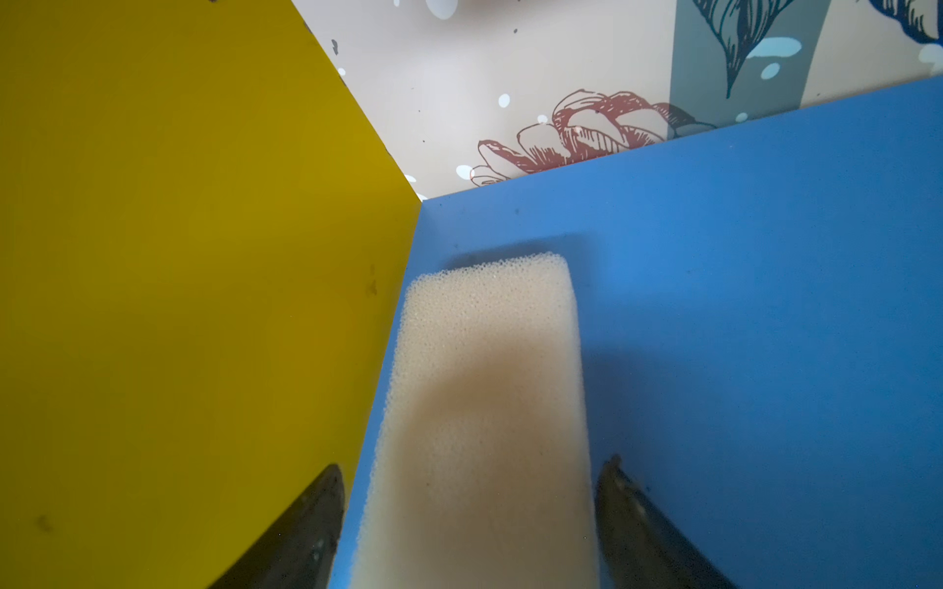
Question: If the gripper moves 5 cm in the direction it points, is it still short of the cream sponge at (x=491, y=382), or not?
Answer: No

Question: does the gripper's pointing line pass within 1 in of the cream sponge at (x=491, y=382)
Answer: Yes

